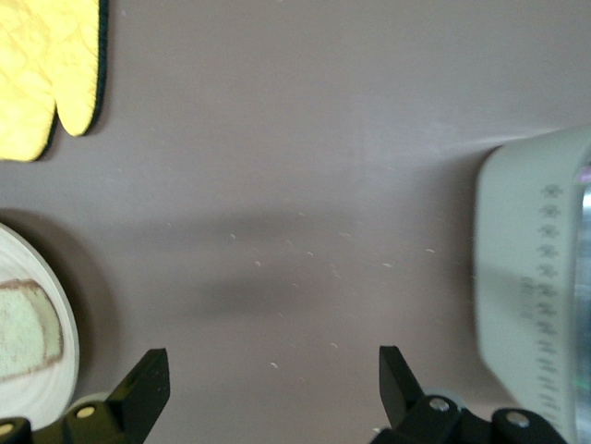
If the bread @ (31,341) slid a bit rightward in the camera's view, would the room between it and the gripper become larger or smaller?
Smaller.
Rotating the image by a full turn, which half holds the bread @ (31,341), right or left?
Left.
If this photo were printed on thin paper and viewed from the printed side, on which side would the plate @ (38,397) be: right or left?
Left.
